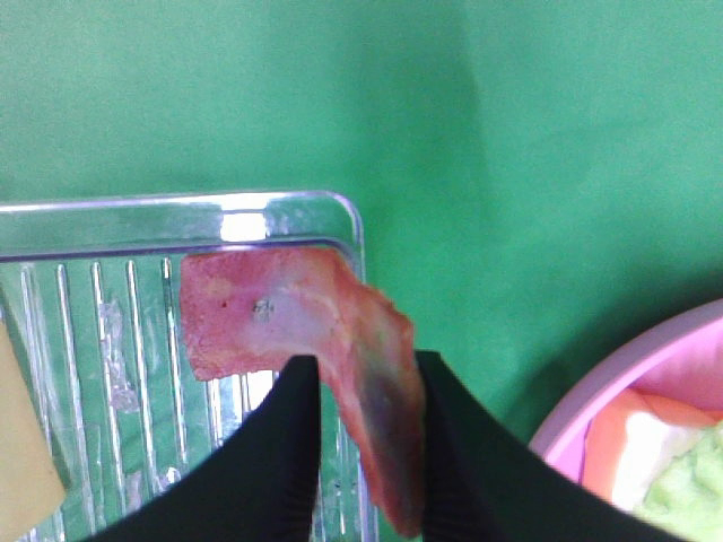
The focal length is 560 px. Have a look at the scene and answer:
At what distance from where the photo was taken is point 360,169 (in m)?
0.182

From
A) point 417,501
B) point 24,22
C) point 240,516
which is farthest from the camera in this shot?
point 24,22

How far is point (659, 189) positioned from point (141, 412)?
0.189 metres

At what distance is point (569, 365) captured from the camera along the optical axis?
195mm

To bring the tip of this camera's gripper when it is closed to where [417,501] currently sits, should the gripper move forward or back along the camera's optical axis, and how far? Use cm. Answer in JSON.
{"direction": "back", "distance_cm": 2.0}

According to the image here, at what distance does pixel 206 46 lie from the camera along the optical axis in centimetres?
17.5

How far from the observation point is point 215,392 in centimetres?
18.9

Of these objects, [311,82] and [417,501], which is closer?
[417,501]

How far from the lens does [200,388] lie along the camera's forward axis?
0.618 feet

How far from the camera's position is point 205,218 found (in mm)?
136

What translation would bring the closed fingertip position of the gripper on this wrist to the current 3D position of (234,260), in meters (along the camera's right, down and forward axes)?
(-0.039, -0.027, 0.055)

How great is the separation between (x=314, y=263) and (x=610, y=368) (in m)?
0.096

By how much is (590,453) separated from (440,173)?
10.3cm

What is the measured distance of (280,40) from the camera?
0.176 m

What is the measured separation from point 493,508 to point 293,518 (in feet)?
0.102

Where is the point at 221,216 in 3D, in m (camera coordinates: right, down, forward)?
(-0.034, -0.007, 0.136)

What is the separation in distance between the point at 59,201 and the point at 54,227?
49 mm

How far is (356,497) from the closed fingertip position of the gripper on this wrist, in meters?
0.095

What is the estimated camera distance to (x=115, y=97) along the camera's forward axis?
0.175m

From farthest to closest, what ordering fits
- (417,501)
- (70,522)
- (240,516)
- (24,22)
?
1. (70,522)
2. (24,22)
3. (417,501)
4. (240,516)

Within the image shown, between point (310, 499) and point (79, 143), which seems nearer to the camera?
point (310, 499)

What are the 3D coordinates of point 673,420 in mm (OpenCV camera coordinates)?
(96, 53, 172)

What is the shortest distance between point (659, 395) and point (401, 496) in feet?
0.394

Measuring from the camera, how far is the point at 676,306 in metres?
0.195

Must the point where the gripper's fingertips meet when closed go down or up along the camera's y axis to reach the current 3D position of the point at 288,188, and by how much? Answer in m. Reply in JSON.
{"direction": "up", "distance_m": 0.051}

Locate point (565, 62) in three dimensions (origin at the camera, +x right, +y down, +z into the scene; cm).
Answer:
(6.7, -5.9, 18.2)

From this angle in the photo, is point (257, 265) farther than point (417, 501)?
Yes
